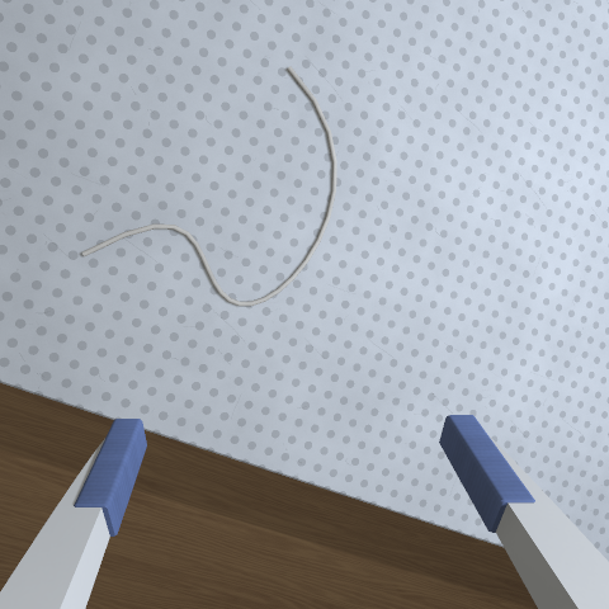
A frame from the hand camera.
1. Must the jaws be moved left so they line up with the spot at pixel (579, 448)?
No
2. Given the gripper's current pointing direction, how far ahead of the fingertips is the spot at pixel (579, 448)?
The spot at pixel (579, 448) is 16.1 cm ahead.
